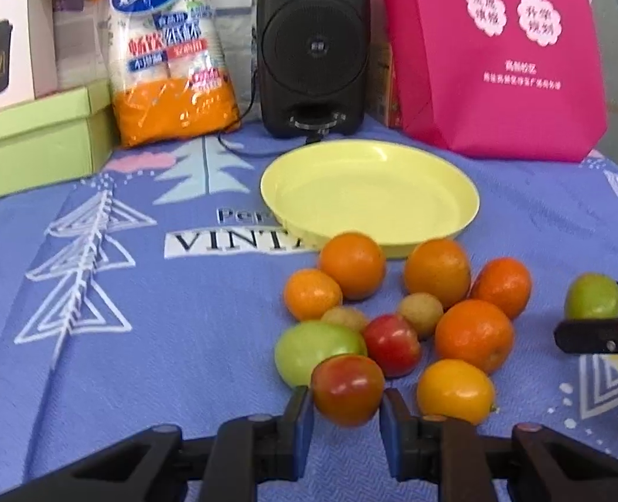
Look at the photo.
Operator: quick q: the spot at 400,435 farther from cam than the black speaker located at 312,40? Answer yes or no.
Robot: no
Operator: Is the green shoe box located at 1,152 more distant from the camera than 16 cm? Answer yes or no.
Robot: yes
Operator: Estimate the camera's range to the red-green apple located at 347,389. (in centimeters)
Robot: 14.4 cm
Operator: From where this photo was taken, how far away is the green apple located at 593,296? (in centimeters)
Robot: 20.0 cm
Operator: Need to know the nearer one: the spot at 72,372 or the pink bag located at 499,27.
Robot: the spot at 72,372
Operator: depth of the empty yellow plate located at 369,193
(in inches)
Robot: 15.2 in
